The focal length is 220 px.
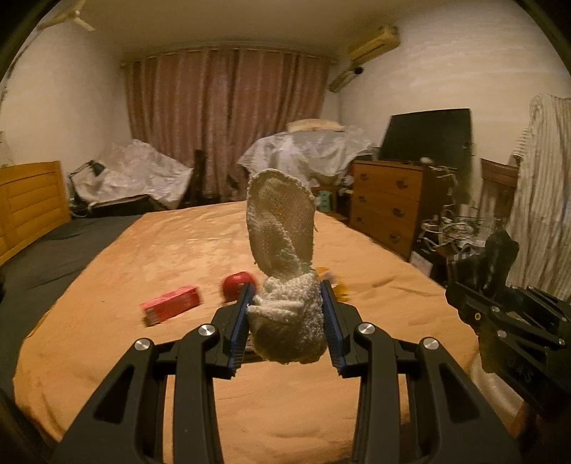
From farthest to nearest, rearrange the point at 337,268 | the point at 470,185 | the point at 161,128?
the point at 161,128
the point at 470,185
the point at 337,268

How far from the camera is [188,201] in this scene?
209.4cm

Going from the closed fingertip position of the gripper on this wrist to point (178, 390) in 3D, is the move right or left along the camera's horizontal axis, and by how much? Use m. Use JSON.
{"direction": "left", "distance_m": 0.032}

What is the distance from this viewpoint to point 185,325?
1.195 ft

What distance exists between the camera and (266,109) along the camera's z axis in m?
2.392

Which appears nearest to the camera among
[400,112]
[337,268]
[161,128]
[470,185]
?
[337,268]

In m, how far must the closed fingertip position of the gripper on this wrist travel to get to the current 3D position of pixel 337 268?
0.479

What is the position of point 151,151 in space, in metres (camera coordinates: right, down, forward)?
(-1.540, -0.960, 2.000)

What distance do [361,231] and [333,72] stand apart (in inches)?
94.40

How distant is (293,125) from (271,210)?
2665 millimetres

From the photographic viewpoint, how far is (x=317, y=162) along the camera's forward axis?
6.609 feet

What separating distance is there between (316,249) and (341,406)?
529 millimetres

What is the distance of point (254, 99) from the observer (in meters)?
2.296

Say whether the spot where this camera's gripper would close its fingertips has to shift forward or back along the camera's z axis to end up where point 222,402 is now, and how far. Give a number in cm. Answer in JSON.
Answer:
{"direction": "forward", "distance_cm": 9.1}

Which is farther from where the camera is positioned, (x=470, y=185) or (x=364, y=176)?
(x=364, y=176)

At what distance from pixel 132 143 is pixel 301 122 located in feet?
6.653

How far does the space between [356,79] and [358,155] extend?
118.5 centimetres

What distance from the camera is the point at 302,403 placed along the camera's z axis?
0.226 metres

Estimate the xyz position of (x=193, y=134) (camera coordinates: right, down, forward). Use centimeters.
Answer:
(-111.9, -121.5, 224.1)

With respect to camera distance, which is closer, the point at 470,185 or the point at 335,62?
the point at 470,185

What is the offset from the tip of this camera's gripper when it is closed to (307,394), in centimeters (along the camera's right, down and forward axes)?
(2.7, 18.1, 11.0)

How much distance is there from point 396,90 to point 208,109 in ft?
6.819

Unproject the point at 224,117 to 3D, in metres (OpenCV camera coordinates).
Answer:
(-0.746, -1.405, 2.247)

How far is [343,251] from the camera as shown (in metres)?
0.691

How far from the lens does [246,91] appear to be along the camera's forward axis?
7.315 feet

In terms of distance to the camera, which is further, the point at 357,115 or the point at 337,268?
the point at 357,115

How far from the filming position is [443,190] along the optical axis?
1.075 m
